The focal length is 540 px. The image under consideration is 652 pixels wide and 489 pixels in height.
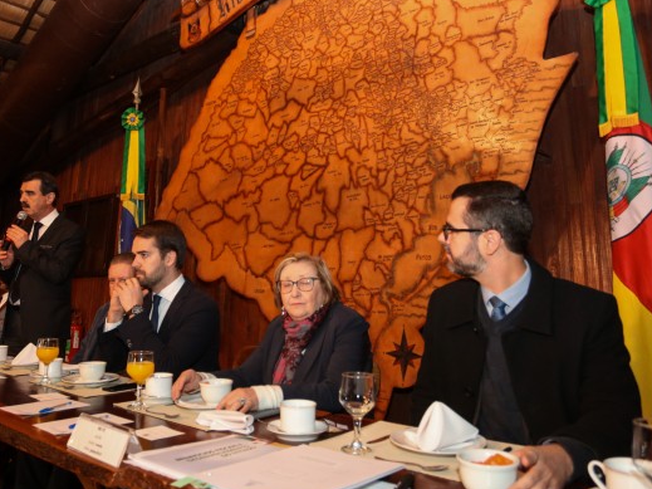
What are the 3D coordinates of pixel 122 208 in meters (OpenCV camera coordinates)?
(-1.65, -0.30, 4.48)

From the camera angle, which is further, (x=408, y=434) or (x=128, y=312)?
(x=128, y=312)

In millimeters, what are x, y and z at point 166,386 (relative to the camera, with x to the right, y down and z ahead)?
(-491, 439, 1708)

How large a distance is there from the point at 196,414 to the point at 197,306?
997 millimetres

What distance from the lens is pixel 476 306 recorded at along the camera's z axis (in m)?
1.66

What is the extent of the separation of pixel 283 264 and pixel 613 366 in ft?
4.04

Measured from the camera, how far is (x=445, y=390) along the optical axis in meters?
1.69

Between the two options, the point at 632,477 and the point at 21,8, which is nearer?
the point at 632,477

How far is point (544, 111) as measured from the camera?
2400 mm

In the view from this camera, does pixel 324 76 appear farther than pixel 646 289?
Yes

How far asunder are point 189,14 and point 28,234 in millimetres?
2050

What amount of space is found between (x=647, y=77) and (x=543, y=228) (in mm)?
844

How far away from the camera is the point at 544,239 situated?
260 centimetres

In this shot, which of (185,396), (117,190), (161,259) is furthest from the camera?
(117,190)

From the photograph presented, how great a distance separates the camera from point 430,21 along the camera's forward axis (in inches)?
114

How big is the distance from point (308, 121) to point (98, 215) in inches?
123

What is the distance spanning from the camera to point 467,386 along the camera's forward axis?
1.57m

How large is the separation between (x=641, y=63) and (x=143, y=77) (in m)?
4.39

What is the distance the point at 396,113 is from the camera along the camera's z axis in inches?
117

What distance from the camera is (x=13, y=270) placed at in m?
3.53

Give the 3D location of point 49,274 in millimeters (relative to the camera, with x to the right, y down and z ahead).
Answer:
(-1586, 172, 3197)

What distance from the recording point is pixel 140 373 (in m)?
1.65

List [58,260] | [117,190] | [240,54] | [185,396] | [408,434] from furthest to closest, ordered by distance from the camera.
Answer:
[117,190] > [240,54] > [58,260] > [185,396] > [408,434]
